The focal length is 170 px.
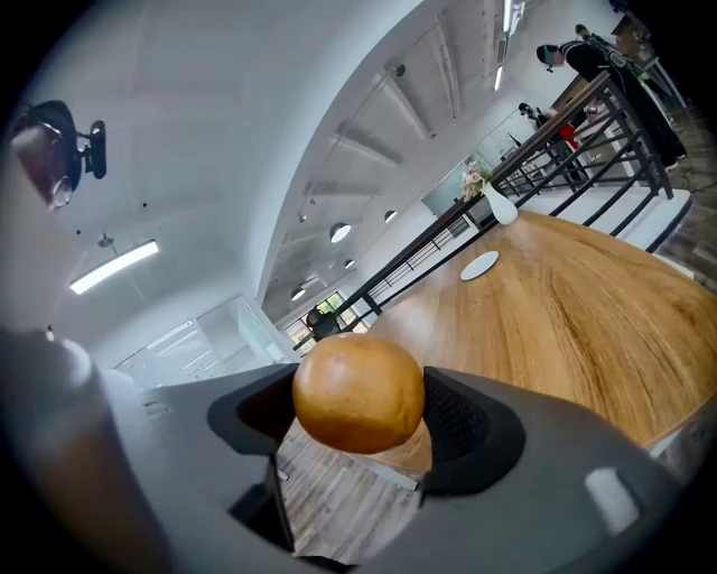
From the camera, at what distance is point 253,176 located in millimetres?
1647

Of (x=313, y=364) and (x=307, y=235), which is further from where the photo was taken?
(x=307, y=235)

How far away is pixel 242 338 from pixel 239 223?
80.31 inches

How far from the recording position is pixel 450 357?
0.301m

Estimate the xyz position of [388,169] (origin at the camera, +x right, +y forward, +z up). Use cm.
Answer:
(97.0, 515.1, 391.8)

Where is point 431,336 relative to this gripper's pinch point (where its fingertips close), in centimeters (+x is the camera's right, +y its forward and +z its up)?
(20.1, 31.7, -9.3)

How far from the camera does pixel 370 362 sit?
67 mm

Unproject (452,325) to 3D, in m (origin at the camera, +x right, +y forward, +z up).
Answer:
(0.234, 0.391, -0.109)

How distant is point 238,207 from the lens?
2.026 meters

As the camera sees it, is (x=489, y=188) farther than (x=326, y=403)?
Yes

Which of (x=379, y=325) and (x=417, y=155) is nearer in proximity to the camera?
(x=379, y=325)

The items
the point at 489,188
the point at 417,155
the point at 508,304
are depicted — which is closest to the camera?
the point at 508,304

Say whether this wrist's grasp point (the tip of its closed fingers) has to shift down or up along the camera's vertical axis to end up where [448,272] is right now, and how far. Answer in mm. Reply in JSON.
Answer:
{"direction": "up", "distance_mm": 101}

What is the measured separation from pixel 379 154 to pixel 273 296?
5730 millimetres

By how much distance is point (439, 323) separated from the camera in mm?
449

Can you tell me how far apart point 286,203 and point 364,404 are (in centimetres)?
192.3

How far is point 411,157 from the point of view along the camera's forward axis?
5.101 metres

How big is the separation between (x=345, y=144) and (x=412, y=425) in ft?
14.473

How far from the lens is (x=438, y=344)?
36.9 cm

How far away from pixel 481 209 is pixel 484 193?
5777 mm

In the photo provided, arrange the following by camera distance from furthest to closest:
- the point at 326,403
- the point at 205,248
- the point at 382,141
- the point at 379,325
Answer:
1. the point at 382,141
2. the point at 205,248
3. the point at 379,325
4. the point at 326,403

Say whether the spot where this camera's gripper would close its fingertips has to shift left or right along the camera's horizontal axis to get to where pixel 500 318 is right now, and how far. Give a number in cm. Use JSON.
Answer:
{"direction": "right", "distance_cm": 28.2}

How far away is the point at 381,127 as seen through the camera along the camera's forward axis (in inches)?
128.28

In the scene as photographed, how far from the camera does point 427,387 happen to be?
0.230ft

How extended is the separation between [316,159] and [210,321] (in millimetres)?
2976

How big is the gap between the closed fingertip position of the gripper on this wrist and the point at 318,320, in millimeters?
1715

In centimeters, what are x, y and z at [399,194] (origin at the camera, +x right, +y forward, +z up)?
(150.7, 594.6, 339.9)
